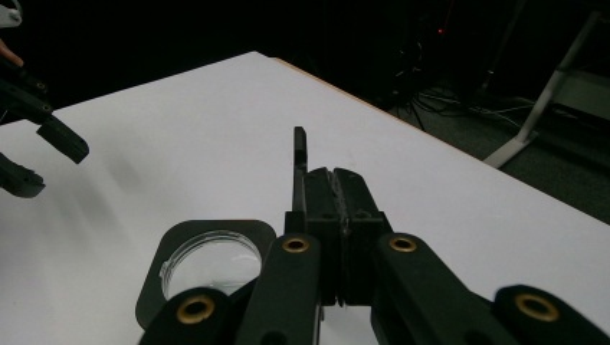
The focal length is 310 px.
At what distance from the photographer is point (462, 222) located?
31.7 cm

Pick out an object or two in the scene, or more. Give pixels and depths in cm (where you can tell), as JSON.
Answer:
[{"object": "lid", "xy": [299, 168]}, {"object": "open jar", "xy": [207, 265], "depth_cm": 18.3}]

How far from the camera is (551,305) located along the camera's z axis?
54mm

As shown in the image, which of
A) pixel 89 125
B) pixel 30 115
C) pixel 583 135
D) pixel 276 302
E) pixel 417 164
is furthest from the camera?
pixel 583 135

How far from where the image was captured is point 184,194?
13.20 inches

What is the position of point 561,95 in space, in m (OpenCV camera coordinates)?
(1.089, -0.324, 1.313)

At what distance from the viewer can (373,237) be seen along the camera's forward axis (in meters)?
0.077

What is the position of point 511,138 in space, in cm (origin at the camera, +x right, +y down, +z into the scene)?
(103.8, -16.8, 155.8)

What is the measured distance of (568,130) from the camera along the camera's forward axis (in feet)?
5.258

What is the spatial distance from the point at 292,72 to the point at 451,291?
541mm

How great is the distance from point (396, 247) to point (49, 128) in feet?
1.007

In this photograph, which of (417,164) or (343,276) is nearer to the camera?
(343,276)

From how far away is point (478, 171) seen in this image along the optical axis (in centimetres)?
37.5

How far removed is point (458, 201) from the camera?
33.7cm

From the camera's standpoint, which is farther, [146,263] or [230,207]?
[230,207]

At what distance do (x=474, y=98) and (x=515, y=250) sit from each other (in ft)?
5.918

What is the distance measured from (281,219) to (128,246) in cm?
14.2

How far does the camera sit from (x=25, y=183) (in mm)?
228
